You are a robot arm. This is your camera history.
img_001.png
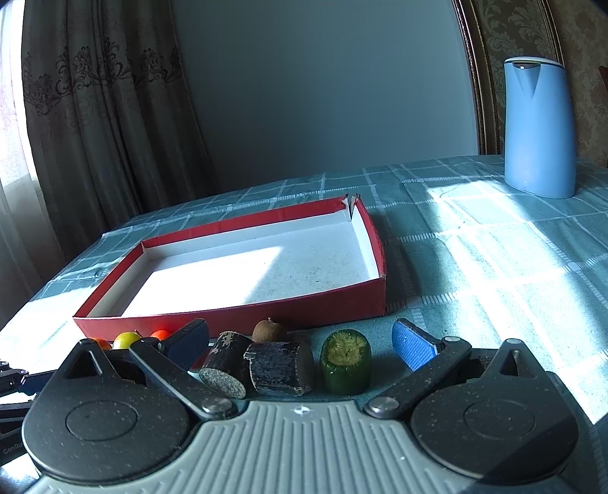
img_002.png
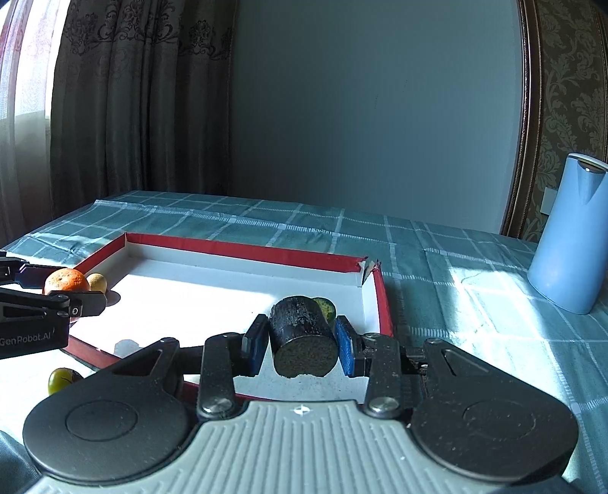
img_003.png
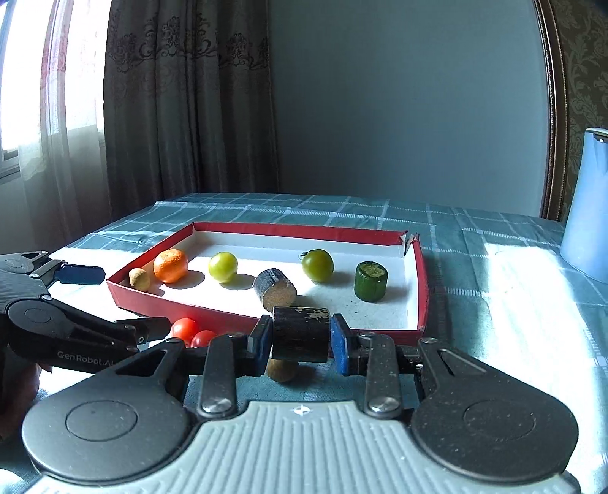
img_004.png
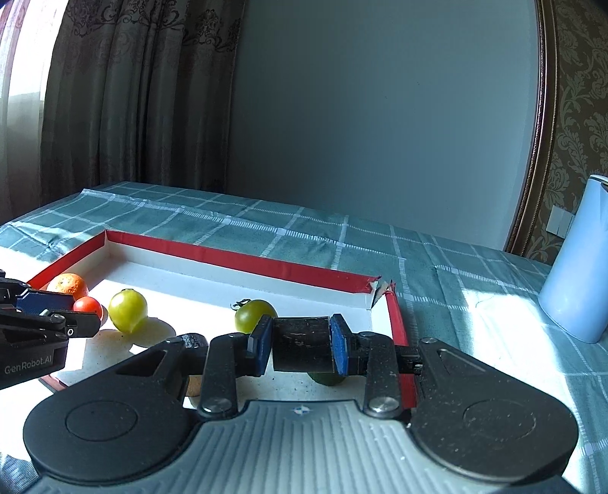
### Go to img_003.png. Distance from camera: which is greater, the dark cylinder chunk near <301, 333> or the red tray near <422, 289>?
The red tray.

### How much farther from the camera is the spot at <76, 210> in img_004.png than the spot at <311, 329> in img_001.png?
196 mm.

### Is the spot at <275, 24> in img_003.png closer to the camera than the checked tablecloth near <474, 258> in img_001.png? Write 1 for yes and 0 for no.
0

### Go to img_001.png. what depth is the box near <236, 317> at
206 mm.

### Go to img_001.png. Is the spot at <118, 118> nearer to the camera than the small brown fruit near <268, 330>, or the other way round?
The small brown fruit near <268, 330>.

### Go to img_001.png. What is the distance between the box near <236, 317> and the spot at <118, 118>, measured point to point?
1100 mm.

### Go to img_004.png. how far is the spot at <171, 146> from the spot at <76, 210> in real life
700 mm.

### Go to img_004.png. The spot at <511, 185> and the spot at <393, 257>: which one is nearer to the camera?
The spot at <393, 257>.

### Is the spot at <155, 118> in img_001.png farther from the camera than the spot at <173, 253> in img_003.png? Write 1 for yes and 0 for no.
1

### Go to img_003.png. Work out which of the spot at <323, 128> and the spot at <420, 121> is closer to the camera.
The spot at <420, 121>.

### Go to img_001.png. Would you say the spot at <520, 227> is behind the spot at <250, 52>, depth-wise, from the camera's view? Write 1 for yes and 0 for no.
0

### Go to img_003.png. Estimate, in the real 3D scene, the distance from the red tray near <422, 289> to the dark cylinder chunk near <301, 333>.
149 mm.

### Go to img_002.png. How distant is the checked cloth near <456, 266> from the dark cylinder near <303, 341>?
357 mm.

